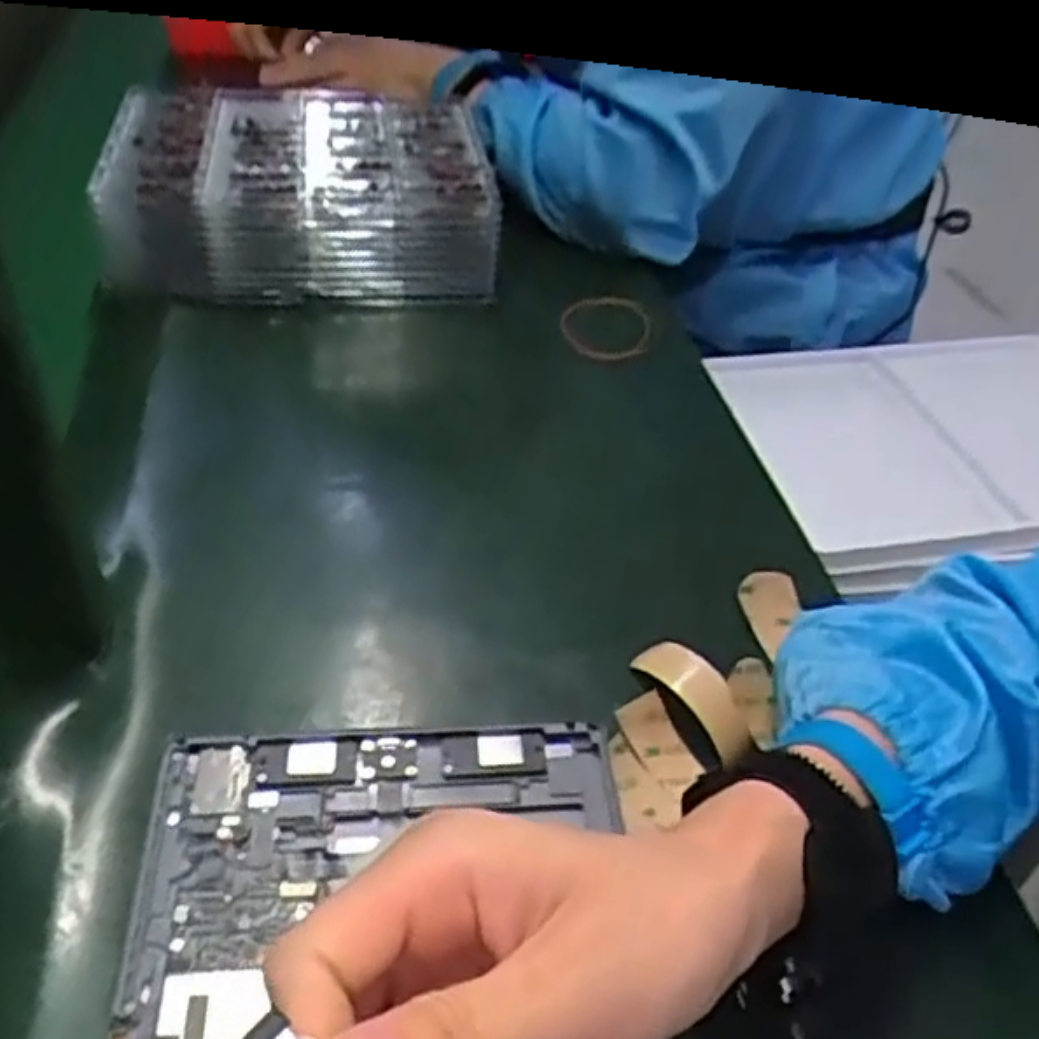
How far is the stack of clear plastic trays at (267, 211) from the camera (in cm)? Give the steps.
Edge pixels: (86, 193), (501, 200)
Actual span ≈ 28.8 cm
Apparent span = sqrt((501 - 86)^2 + (200 - 193)^2) = 415 px
Focal length ≈ 990 px
Depth = focal length * actual span / apparent span = 990 * 28.8 / 415 = 68.7 cm
